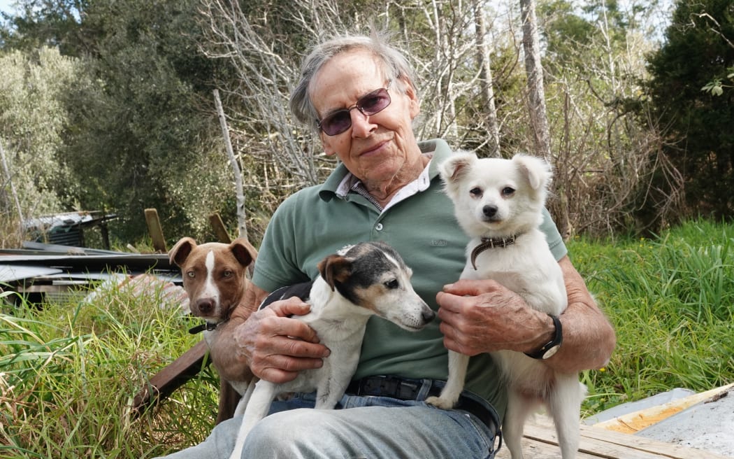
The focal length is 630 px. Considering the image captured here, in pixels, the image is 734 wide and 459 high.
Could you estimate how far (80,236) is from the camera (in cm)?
2047

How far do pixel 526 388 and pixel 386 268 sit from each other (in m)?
0.71

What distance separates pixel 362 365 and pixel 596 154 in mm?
7251

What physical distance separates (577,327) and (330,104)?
4.14ft

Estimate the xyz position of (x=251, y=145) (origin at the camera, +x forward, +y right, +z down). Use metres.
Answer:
(14.12, -2.60, -1.90)

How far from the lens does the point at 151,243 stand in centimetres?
1316

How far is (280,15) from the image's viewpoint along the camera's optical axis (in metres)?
13.6

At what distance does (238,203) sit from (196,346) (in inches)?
304

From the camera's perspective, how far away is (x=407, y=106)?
2664mm

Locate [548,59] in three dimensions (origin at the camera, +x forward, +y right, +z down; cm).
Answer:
(1466, 424, -398)

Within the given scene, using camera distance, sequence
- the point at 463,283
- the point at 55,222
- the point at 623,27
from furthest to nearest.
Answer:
the point at 623,27 > the point at 55,222 > the point at 463,283

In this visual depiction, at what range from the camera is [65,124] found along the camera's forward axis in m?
22.5

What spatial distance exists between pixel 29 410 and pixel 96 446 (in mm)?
522

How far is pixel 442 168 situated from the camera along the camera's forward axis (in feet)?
7.35

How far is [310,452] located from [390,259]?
0.67m

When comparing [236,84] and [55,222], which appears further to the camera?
[55,222]

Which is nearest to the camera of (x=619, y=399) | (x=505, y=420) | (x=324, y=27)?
(x=505, y=420)

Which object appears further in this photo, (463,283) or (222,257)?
(222,257)

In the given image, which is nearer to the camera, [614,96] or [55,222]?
[614,96]

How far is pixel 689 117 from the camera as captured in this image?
8234 millimetres

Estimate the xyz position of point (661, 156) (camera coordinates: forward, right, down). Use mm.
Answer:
(8508, 3996, -991)

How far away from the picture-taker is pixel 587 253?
675 cm

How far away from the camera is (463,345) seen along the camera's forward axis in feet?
6.46
